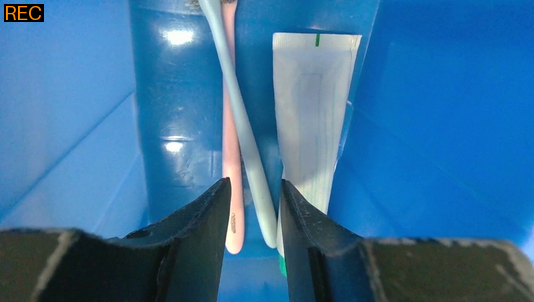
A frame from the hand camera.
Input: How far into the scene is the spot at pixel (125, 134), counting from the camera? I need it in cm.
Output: 13.2 cm
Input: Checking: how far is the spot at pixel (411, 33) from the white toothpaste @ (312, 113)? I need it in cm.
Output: 5.8 cm
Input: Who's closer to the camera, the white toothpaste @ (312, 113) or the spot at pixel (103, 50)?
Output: the spot at pixel (103, 50)
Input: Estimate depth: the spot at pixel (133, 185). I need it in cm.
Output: 14.7 cm
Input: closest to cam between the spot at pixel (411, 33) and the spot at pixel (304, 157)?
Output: the spot at pixel (411, 33)
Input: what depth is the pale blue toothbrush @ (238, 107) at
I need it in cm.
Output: 14.5 cm
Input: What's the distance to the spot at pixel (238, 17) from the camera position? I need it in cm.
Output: 13.4 cm
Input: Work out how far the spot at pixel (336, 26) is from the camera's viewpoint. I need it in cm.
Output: 14.3 cm
